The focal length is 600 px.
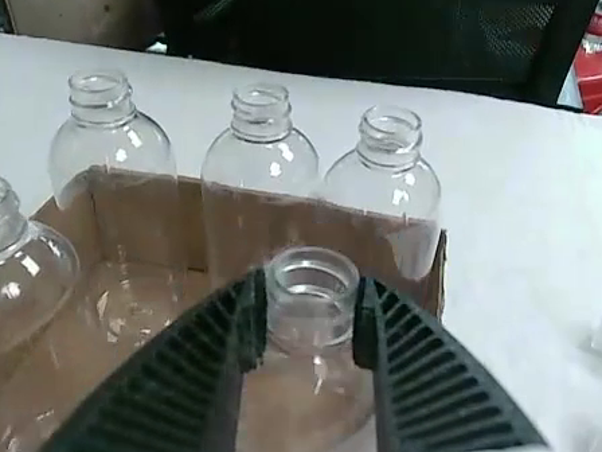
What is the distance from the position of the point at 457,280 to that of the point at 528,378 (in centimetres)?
6.1

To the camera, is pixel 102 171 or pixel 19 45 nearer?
pixel 102 171

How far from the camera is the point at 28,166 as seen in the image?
1.234ft

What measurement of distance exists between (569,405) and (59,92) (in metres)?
0.40

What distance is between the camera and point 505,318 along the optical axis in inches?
10.78

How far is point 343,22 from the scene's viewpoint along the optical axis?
0.65m

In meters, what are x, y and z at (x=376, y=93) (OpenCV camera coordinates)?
(0.057, -0.099, 0.448)

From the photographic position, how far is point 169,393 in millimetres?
96

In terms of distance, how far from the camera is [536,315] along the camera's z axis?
0.900 feet

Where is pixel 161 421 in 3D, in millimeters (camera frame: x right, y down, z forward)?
(-20, 28, 91)

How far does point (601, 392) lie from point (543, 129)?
215 mm

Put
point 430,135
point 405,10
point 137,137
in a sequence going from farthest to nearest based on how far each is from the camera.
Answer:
point 405,10, point 430,135, point 137,137

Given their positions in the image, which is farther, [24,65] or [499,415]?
[24,65]

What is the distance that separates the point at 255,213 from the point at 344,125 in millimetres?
207

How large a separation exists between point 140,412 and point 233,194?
13.3 centimetres

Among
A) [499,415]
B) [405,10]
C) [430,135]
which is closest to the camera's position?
[499,415]

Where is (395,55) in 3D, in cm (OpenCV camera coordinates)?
(10.5, -18.8, 65.9)

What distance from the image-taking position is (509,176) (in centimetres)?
36.2

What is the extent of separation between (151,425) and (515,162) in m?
0.33

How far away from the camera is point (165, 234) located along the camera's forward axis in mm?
249

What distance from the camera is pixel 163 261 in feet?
0.86

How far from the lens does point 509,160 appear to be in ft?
1.23

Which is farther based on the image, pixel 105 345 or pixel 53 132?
pixel 53 132
